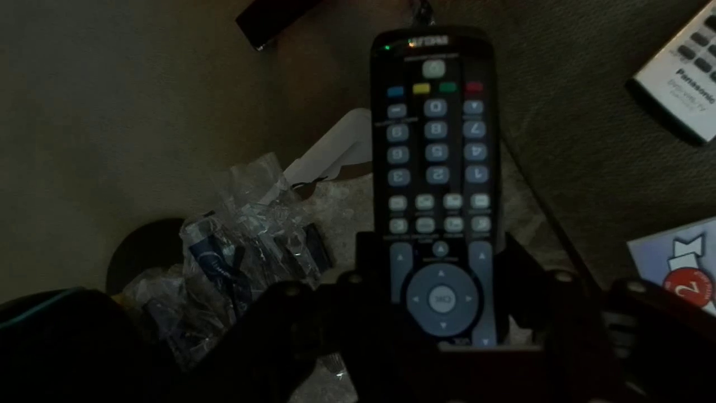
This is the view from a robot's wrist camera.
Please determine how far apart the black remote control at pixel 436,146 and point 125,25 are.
About 114.4 cm, straight-line.
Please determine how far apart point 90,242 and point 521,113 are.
About 112.8 cm, straight-line.
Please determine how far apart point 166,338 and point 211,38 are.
About 83.0 cm, straight-line.
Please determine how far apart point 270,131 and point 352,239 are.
About 64.9 cm, straight-line.
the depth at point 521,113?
It's 32.1 cm away.
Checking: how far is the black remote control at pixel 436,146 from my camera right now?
Depth: 14.8 cm.
